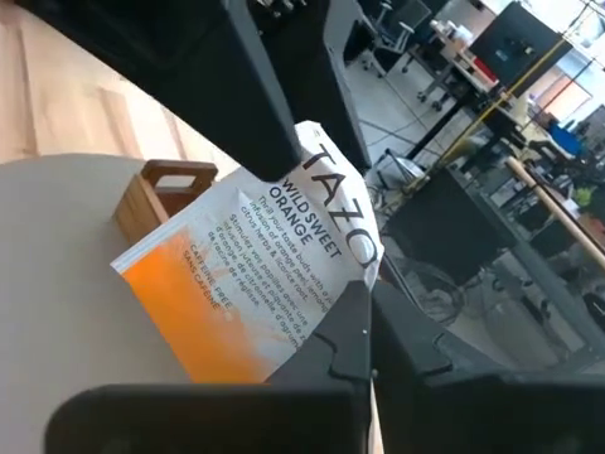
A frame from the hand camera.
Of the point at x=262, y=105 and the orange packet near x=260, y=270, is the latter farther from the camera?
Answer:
yes
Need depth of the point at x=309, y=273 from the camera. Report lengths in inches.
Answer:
about 4.5 inches
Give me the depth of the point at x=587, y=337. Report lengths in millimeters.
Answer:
about 2294 millimeters
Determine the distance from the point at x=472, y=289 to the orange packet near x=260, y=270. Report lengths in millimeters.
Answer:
about 2861 millimeters
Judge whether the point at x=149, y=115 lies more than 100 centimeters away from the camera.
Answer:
no
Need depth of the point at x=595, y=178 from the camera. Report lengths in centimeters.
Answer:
about 254.7 centimeters
